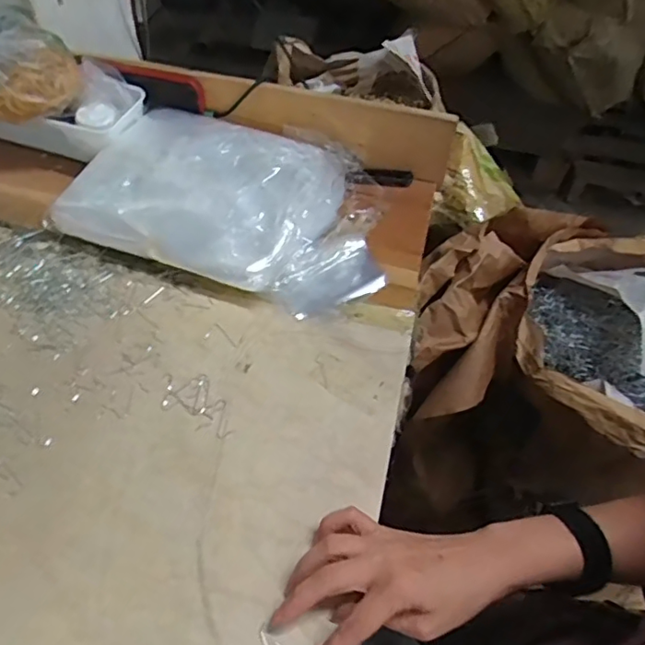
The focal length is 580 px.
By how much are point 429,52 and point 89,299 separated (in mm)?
1444

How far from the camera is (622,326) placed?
0.64 meters

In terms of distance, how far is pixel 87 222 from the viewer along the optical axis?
582 millimetres

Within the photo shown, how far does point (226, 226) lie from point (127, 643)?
35.3 centimetres

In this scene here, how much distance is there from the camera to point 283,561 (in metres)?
0.42

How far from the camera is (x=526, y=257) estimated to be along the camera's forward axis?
696 millimetres

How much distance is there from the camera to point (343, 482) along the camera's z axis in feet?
1.51

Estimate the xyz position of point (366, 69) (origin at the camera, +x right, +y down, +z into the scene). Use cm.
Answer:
(8.0, -46.0, 104.8)

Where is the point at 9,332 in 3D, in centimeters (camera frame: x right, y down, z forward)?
(-28.7, 0.9, 52.9)

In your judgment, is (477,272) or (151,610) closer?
(151,610)

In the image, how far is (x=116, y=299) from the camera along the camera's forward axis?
22.10 inches

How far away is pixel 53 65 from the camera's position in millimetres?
600

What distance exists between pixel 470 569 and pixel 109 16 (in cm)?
80.7

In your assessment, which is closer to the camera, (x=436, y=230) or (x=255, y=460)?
(x=255, y=460)

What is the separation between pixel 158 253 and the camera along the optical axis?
561 mm

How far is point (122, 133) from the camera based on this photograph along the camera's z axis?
25.28 inches

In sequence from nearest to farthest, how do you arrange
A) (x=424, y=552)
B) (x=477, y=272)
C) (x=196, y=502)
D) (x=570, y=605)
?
(x=424, y=552) < (x=196, y=502) < (x=570, y=605) < (x=477, y=272)

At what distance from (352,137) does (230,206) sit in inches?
7.45

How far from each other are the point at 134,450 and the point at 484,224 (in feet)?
1.42

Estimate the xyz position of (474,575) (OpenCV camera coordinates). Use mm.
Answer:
(102, 169, 384)

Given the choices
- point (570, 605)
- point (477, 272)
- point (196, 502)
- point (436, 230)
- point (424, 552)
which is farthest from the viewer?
point (436, 230)

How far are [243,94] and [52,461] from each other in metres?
0.43

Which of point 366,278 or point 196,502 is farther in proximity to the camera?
point 366,278
